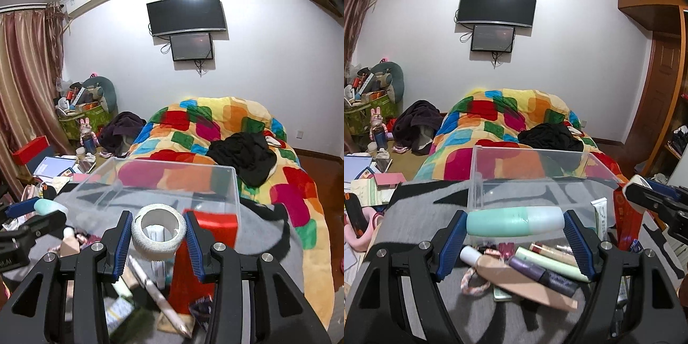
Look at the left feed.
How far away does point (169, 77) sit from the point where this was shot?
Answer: 1510 millimetres
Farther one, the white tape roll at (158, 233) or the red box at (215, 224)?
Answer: The white tape roll
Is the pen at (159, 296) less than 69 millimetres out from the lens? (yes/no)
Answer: No
